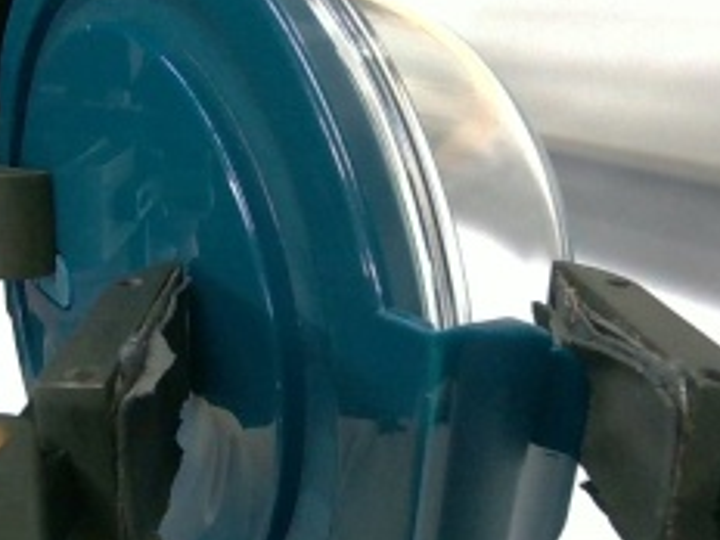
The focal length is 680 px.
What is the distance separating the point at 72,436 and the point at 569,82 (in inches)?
11.14

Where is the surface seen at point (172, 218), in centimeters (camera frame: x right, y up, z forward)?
(-2.8, 0.8, 9.8)

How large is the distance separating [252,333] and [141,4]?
5.4 cm

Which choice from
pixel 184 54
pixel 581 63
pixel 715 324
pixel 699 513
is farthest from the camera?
pixel 581 63

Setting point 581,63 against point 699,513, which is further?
point 581,63

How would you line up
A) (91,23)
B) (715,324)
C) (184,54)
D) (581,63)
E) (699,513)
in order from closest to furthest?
(699,513) → (184,54) → (91,23) → (715,324) → (581,63)

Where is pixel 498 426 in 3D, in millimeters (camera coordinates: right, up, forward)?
(14, -16, 72)

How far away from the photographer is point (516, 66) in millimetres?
320

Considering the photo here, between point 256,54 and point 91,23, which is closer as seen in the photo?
point 256,54

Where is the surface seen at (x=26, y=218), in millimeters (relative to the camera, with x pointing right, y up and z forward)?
(-70, 11, 137)

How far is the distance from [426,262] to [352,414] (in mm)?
19

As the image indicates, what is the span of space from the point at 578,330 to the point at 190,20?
0.066 metres

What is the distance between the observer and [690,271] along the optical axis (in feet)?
0.821

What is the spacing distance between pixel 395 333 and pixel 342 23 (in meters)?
0.040

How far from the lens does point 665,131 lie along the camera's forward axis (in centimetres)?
26.6

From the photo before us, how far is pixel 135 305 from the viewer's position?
0.259 ft

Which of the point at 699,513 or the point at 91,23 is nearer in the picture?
the point at 699,513

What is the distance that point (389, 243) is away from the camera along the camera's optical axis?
72 millimetres

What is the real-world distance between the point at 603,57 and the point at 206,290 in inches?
10.13

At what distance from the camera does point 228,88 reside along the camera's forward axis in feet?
0.282

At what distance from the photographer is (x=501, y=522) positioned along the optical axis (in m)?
0.075

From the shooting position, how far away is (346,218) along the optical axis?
73 millimetres

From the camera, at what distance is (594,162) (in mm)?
287
